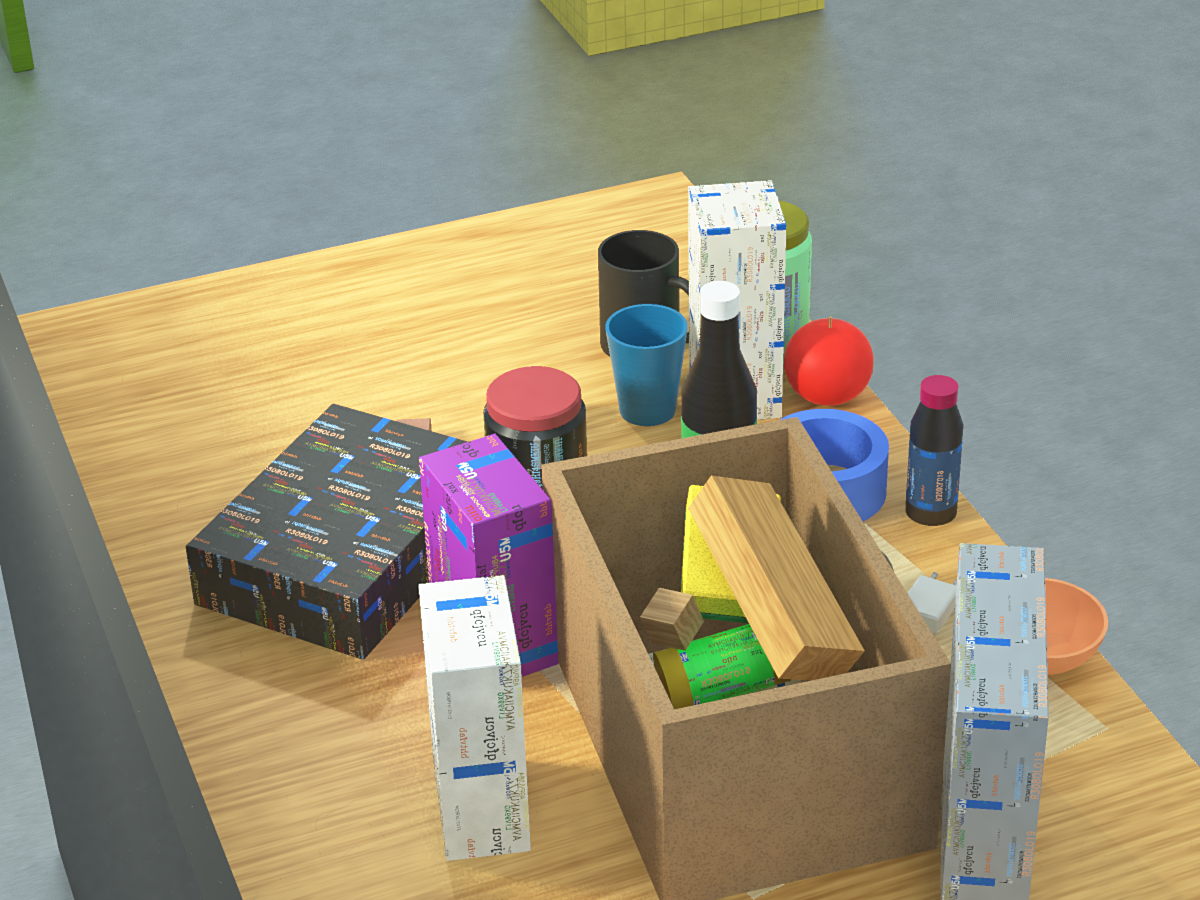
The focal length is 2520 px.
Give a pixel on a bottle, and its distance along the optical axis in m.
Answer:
(934,453), 2.025 m

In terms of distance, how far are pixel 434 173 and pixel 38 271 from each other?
634 millimetres

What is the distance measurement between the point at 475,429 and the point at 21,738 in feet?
3.160

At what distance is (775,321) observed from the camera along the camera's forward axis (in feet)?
7.016

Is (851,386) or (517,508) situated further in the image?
(851,386)

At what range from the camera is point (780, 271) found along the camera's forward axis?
211.0 cm

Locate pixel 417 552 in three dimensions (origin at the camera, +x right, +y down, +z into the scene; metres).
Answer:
(-0.144, 0.081, 1.982)

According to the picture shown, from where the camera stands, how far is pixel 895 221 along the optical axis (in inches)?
149.56

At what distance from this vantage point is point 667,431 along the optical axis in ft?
7.171

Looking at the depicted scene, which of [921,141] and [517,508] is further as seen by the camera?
[921,141]

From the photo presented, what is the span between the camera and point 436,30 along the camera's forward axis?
435.9 centimetres

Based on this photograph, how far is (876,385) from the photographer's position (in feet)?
11.299

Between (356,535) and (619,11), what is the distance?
7.905 ft

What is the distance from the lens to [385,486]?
2.027m

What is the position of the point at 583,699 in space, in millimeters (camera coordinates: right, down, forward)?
(-12, 185, 1867)

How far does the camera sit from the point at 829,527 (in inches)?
72.20

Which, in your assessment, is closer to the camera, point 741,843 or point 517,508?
point 741,843

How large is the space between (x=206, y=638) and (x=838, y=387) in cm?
58.7
